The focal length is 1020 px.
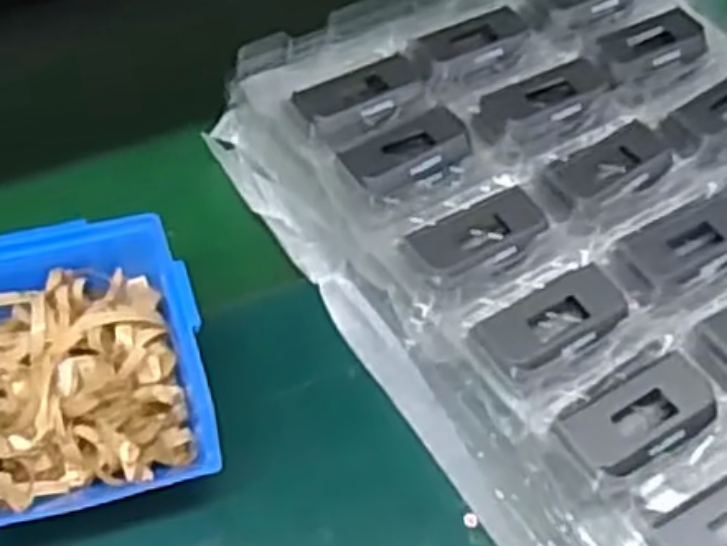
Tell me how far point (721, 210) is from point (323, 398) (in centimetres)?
23.3

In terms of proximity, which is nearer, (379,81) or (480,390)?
(480,390)

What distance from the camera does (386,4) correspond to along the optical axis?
0.63 meters

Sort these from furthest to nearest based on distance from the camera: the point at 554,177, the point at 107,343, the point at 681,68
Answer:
the point at 681,68 > the point at 554,177 > the point at 107,343

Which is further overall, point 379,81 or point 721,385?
point 379,81

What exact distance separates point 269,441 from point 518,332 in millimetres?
132

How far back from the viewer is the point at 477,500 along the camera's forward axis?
502 mm

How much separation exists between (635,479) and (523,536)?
0.200 ft

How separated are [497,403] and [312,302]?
4.61 inches

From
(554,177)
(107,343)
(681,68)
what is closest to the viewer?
(107,343)

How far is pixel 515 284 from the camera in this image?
20.80 inches

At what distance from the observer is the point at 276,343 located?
540 millimetres

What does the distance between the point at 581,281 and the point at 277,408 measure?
0.17 m

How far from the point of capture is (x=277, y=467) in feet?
1.65

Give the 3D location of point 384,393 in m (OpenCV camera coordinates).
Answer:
(0.010, 0.060, 0.531)

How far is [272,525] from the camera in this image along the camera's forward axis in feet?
1.60

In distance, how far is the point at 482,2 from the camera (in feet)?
2.11

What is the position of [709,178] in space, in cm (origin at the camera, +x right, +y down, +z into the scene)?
(18.7, -5.3, 57.7)

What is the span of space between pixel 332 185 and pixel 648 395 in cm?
18.9

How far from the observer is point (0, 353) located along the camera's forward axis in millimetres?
481

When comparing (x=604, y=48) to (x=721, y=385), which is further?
(x=604, y=48)

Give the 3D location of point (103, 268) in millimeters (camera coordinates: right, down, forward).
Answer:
(-131, -3, 507)

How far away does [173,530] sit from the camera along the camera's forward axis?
1.578 feet
